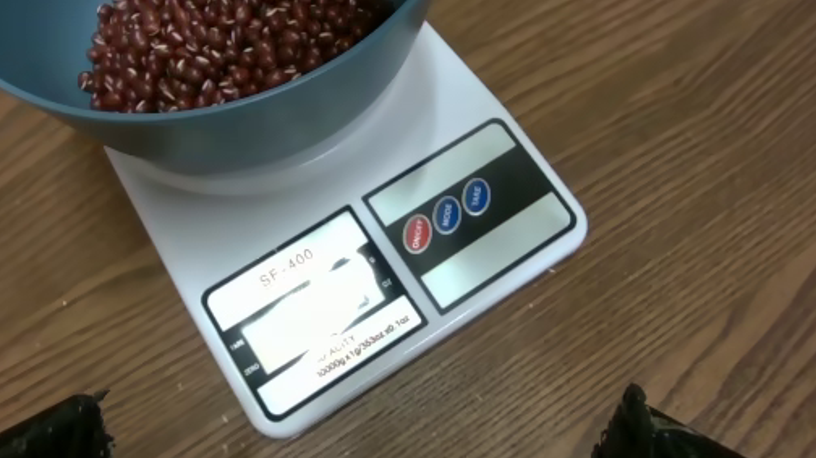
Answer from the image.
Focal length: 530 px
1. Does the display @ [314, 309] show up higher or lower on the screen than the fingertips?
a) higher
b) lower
a
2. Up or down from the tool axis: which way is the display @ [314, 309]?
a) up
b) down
b
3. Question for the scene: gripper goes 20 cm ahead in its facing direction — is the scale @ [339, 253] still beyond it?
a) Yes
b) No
b
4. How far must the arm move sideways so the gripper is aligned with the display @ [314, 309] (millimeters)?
left by 18 mm
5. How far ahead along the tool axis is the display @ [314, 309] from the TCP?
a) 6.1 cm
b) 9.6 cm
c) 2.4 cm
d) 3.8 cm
b
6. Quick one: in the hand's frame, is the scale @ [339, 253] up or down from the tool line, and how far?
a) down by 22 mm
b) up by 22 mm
a
